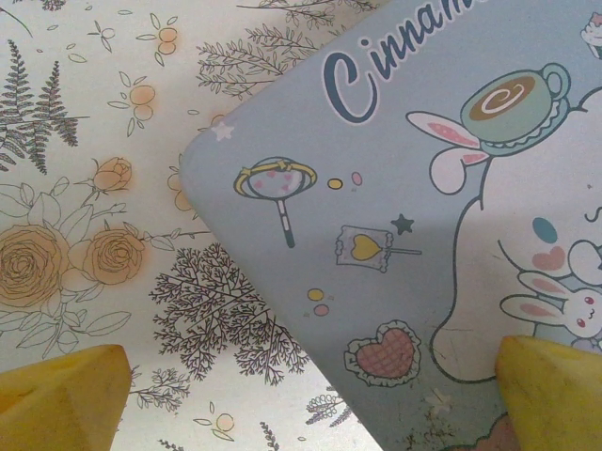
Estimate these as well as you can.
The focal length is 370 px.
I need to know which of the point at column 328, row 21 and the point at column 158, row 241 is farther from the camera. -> The point at column 328, row 21 sits farther back.
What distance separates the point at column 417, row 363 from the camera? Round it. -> Its depth is about 9cm.
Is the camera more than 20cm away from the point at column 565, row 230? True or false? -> False
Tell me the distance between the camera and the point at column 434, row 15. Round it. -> Its depth is about 11cm.
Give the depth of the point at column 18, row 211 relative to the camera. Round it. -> It's about 17cm away.
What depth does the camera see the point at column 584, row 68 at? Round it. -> 11cm or so.
